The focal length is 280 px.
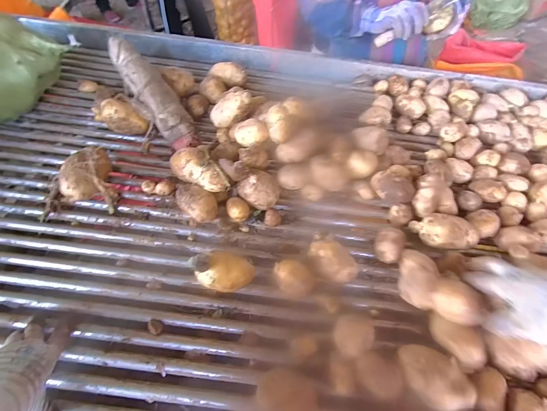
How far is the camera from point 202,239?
51.7cm

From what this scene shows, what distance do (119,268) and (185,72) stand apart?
1.589 feet

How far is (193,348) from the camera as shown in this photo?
1.365ft

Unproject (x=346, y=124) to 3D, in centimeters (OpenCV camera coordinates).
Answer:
(18.3, -20.1, 70.8)

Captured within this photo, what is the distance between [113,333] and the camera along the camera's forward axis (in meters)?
0.417

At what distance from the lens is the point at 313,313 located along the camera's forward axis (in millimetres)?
454

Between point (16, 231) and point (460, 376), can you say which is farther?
point (16, 231)

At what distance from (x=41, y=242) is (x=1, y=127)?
0.344 metres

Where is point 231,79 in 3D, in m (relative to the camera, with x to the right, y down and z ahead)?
(-0.109, -0.324, 0.732)

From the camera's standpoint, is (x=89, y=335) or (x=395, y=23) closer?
(x=89, y=335)

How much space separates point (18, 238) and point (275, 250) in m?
0.458

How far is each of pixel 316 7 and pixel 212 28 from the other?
6.549 ft

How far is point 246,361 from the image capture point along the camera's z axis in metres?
0.416

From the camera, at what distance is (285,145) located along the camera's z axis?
541 millimetres

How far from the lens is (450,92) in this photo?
77.2 centimetres

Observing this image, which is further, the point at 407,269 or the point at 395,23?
the point at 395,23

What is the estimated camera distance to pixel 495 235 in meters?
0.529

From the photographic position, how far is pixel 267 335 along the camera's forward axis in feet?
1.432

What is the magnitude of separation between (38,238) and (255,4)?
75.62 inches

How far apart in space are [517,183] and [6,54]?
41.58 inches

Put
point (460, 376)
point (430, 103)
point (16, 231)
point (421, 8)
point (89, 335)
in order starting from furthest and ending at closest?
point (430, 103)
point (421, 8)
point (16, 231)
point (89, 335)
point (460, 376)

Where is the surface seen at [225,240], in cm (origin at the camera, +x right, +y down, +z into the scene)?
(-8.7, 6.4, 51.8)

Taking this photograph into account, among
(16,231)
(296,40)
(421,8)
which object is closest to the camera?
(16,231)
